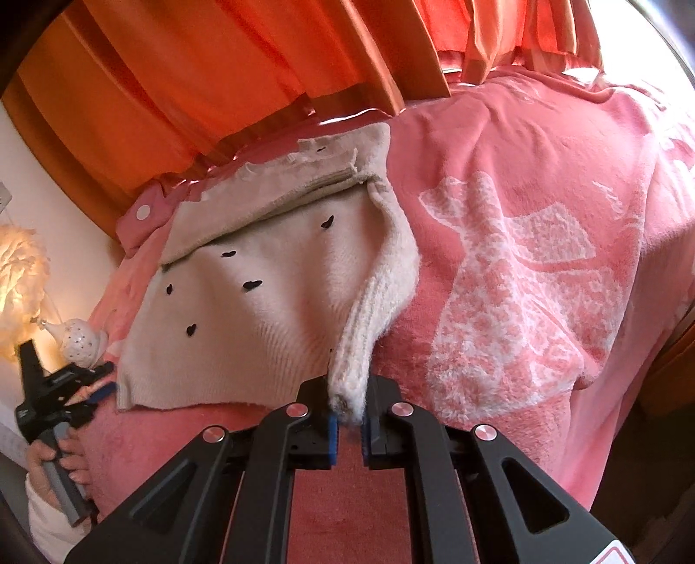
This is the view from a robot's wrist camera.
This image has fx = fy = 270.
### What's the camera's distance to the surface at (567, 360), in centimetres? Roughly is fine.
10 cm

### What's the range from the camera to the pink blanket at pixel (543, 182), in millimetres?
260 mm

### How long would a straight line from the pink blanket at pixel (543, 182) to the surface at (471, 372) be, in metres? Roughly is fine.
0.31 m

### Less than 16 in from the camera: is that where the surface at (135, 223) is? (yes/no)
no

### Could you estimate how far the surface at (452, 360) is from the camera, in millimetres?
124 mm

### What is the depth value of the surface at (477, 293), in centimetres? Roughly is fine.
15 cm

